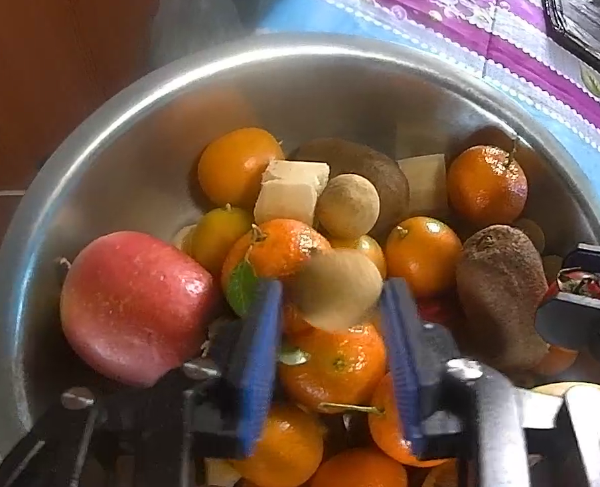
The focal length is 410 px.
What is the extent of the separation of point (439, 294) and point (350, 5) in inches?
10.27

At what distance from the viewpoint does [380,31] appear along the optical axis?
0.968 feet

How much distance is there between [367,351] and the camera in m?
0.146

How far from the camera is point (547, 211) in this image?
0.189m

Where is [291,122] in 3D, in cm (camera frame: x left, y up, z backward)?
(0.5, 6.0, -19.7)

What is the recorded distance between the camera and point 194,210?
0.193 m

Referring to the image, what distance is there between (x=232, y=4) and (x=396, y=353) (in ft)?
2.300

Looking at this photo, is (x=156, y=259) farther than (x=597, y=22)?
No

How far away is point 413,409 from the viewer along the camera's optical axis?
7.3 cm

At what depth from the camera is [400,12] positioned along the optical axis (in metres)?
0.309

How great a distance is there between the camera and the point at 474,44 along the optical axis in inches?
12.24

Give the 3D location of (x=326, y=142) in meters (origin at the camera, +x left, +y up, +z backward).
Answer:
(-0.013, 0.051, -0.200)

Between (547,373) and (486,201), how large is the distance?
0.091m

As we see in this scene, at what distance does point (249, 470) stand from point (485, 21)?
0.409 meters

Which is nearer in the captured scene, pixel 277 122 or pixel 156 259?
pixel 156 259

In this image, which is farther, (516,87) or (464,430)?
(516,87)

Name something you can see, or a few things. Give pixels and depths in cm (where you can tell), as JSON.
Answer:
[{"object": "red tomato", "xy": [575, 287]}, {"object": "steel bowl", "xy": [67, 198], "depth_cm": 14.2}, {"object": "tan round fruit", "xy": [336, 290], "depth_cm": 11.1}, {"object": "red apple", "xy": [133, 304], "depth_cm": 12.6}]

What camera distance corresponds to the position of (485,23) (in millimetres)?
327
